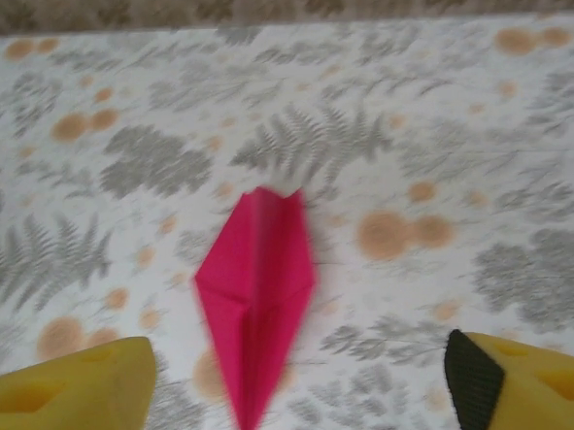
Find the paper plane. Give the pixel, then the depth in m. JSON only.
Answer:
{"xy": [257, 307], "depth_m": 0.293}

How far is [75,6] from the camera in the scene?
0.492 m

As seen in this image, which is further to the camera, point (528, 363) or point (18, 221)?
point (18, 221)

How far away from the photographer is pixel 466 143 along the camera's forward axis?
350mm

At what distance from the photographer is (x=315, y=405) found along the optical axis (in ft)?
0.918

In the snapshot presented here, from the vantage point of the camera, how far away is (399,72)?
1.302ft

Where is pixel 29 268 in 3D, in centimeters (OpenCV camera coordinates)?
(-24.5, 5.1, 36.6)

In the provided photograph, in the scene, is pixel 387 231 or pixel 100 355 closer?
pixel 100 355

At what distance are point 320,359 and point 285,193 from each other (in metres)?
0.149

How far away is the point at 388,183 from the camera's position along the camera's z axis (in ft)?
1.132

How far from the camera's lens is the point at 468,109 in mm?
365

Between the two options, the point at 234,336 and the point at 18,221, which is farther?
the point at 18,221

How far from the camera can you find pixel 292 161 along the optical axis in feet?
1.217

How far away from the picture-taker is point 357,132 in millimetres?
373

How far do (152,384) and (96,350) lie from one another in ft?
0.066

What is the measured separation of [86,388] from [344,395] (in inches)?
9.74

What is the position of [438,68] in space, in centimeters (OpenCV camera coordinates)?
(16.0, -15.5, 39.2)

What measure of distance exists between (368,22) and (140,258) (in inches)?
14.18
